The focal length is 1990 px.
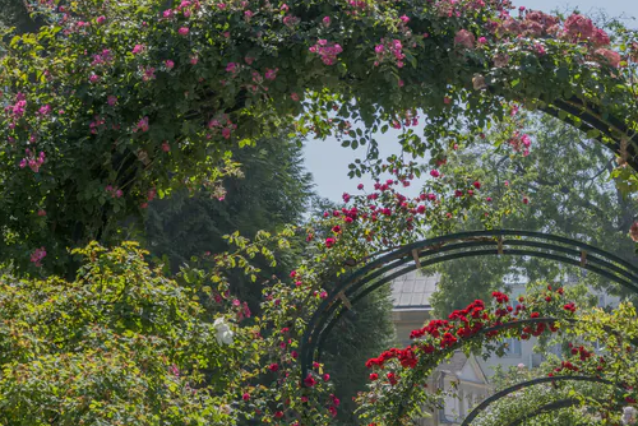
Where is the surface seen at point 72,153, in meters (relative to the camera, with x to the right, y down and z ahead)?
(-1.28, -0.31, 10.36)

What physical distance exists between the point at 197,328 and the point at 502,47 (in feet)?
8.00

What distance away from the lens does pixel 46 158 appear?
33.7 feet

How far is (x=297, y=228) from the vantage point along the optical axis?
50.8ft

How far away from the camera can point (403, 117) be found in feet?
35.6

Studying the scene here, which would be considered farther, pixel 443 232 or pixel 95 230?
pixel 443 232

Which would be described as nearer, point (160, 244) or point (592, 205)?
point (160, 244)

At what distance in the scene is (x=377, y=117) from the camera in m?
10.6

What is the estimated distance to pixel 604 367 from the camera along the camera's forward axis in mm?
8570

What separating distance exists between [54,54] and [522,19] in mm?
2679

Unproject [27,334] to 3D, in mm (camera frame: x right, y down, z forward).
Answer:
(-951, 398, 6496)

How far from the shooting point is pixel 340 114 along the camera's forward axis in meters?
10.7

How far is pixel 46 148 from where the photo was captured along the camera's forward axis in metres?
10.3

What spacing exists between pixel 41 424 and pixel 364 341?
32328 millimetres

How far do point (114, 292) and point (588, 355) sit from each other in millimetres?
10037

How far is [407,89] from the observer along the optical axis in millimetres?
10087

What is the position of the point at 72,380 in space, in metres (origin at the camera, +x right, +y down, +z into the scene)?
(-0.75, 0.51, 6.05)

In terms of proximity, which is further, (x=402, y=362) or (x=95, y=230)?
(x=402, y=362)

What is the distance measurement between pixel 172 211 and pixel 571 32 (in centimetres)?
2441

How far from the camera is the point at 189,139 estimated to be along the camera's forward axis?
10602mm

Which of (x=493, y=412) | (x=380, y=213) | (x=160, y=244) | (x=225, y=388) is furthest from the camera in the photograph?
(x=160, y=244)

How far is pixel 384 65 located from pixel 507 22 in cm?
83

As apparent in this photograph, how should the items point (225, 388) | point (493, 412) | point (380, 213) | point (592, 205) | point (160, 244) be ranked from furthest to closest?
point (592, 205) > point (160, 244) > point (493, 412) > point (380, 213) > point (225, 388)
